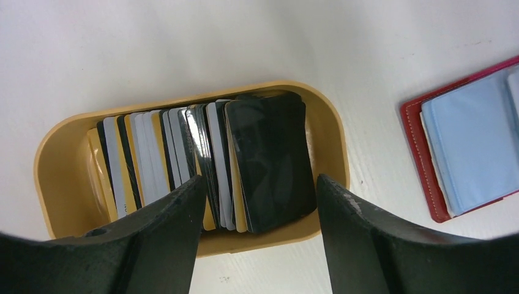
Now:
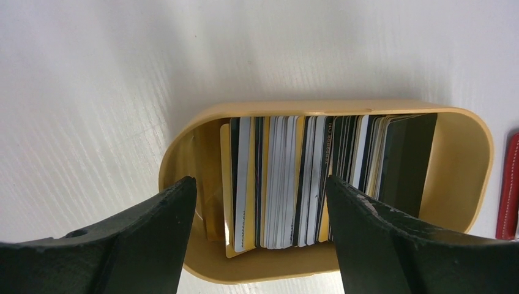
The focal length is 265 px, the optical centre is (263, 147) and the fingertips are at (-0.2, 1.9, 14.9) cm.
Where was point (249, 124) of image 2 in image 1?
[113, 125]
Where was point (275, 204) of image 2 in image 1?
[152, 195]
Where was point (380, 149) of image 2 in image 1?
[231, 131]
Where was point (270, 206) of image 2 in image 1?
[148, 198]
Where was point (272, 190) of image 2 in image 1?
[146, 182]
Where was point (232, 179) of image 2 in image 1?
[108, 176]
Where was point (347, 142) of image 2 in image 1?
[204, 130]
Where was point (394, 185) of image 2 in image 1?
[261, 163]
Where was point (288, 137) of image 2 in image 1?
[148, 132]
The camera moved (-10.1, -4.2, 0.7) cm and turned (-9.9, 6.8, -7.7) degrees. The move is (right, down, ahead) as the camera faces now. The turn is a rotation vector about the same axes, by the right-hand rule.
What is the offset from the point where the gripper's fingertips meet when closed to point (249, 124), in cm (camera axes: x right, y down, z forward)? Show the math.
In image 1: (113, 125)
Lens distortion: small
With the camera's turn undone = (113, 125) rotated by (9.9, -6.8, 7.7) degrees = (70, 49)
Shift in x = 70 - 249 = -179 px
Pixels from centre = 70 - 263 = -193 px
Depth = (focal length * move right - pixels from centre * move ahead) / shift = (265 * (-10.1) - (-193) * 0.7) / (-179) = (-2676.5 - (-135.1)) / (-179) = -2541.4 / (-179) = 14.2 cm
Right of the camera = (x - centre x) * depth / focal length = (249 - 263) * 14.2 / 265 = -0.8 cm
Down from the camera = (y - centre y) * depth / focal length = (124 - 147) * 14.2 / 265 = -1.2 cm
Offset = (right, down, depth) - fingertips = (-0.8, -1.2, 14.2) - (-0.2, 1.9, 14.9) = (-0.6, -3.1, -0.7) cm
If I closed now, would that point be between the fingertips? no
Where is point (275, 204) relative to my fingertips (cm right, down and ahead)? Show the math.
In image 1: (152, 195)
Lens distortion: small
With the camera's turn undone = (152, 195) rotated by (9.9, -6.8, 7.7) degrees = (112, 132)
Shift in x = 112 - 275 = -163 px
Pixels from centre = 112 - 263 = -151 px
Depth = (focal length * move right - pixels from centre * move ahead) / shift = (265 * (-10.1) - (-151) * 0.7) / (-163) = (-2676.5 - (-105.7)) / (-163) = -2570.8 / (-163) = 15.8 cm
Right of the camera = (x - centre x) * depth / focal length = (275 - 263) * 15.8 / 265 = 0.7 cm
Down from the camera = (y - centre y) * depth / focal length = (204 - 147) * 15.8 / 265 = 3.4 cm
Offset = (right, down, depth) - fingertips = (0.7, 3.4, 15.8) - (-0.2, 1.9, 14.9) = (0.9, 1.5, 0.9) cm
If I closed now, would that point be between the fingertips? maybe
